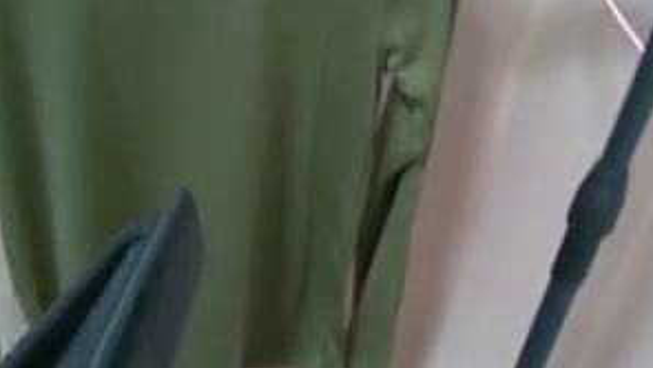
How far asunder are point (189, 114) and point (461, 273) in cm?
43.1

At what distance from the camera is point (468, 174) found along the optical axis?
2.663 ft

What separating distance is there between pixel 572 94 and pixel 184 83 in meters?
0.40

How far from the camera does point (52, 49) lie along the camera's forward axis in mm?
505

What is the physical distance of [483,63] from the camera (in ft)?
2.47

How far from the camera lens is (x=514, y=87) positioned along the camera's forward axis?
754mm

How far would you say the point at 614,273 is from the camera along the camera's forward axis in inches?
32.17

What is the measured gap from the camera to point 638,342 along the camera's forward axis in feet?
2.79

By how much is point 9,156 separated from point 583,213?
386mm

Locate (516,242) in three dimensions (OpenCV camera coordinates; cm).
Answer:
(22.8, 7.0, 83.7)

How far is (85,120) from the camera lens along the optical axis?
0.54 metres

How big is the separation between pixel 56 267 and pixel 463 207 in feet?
1.47

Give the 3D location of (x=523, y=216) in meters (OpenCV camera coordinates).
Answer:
(0.231, 0.037, 0.820)

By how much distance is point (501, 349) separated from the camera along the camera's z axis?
2.998 ft

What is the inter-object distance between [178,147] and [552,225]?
44.7 centimetres

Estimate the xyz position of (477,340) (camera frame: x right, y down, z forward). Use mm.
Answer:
(198, 204, 915)

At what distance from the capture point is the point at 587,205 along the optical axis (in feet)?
1.50

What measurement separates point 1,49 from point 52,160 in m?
0.08
